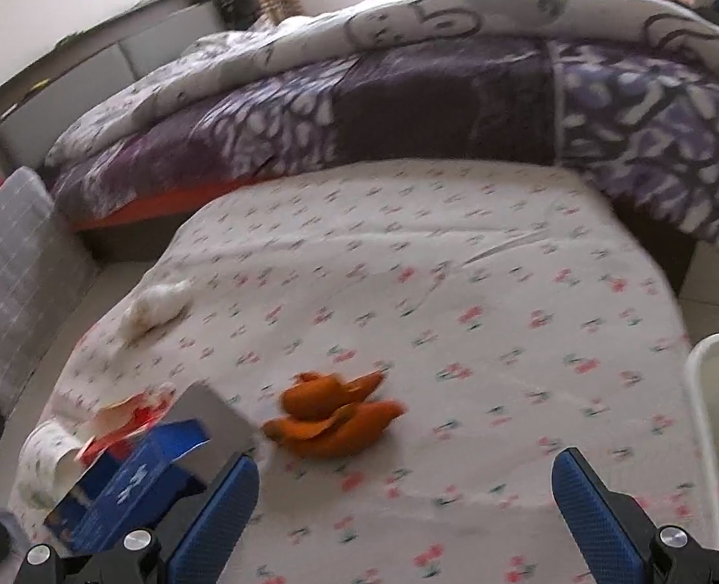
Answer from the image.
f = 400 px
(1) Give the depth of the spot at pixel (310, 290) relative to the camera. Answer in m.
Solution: 0.314 metres
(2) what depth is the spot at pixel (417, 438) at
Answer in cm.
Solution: 20.8 centimetres
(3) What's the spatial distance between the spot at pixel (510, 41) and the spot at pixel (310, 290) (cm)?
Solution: 41.8 centimetres
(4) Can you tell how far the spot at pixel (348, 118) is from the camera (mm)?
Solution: 470 millimetres
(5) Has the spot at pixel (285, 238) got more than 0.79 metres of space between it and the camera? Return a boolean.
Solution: False
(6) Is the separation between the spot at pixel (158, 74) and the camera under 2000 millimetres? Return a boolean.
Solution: True
